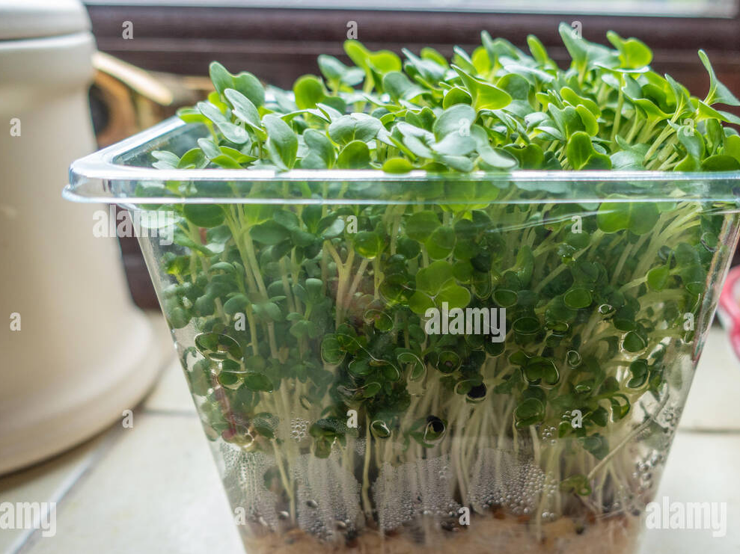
Input: For my lab report, what is the width of the green leafy mass at pixel (448, 249)?
Output: Approx. 7.5 cm.
Input: Please estimate how far the green leafy mass at pixel (448, 249) lies from the clear plastic tub at pixel (432, 353).
Output: Approx. 1.5 cm.
